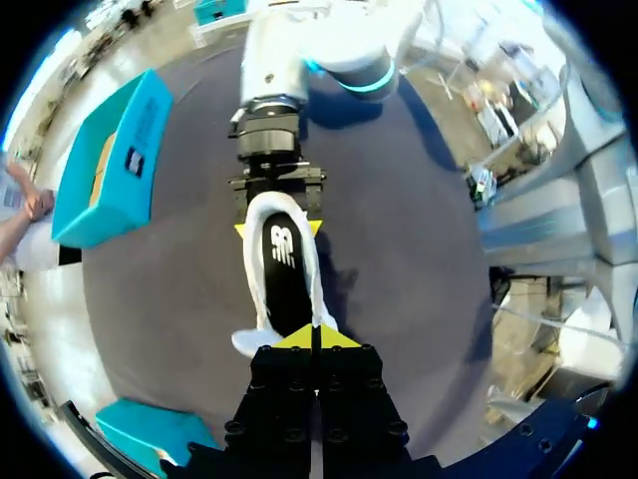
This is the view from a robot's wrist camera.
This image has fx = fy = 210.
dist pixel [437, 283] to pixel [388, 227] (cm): 13.6
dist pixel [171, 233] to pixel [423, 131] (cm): 55.1
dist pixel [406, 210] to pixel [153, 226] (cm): 47.9
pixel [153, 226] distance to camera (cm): 32.1
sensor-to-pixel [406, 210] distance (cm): 34.2
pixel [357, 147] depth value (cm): 35.7
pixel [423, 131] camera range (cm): 37.2
